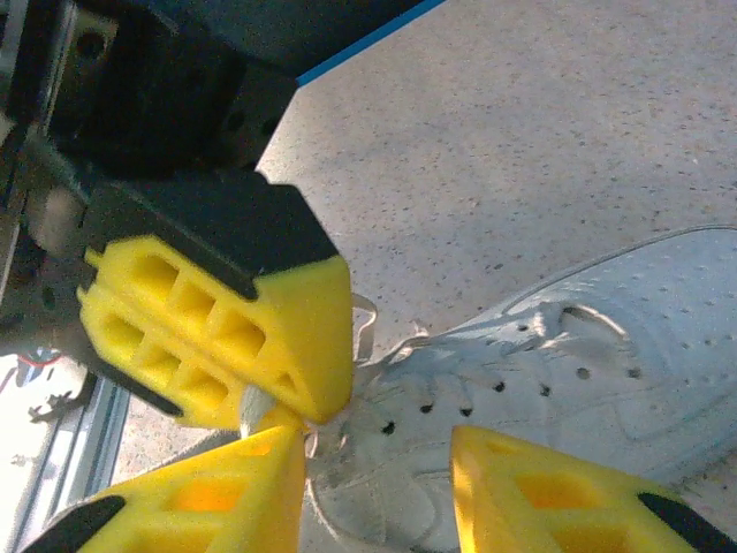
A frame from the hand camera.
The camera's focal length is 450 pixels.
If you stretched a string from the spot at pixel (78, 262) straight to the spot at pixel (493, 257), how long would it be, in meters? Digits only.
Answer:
0.220
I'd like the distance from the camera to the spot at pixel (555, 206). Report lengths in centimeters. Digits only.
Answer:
27.3
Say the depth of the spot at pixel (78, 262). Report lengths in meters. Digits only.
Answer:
0.105
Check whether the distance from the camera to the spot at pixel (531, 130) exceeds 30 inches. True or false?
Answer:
false
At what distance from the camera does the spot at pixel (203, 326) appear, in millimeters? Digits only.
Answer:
101
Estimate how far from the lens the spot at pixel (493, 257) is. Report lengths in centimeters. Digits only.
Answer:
27.2
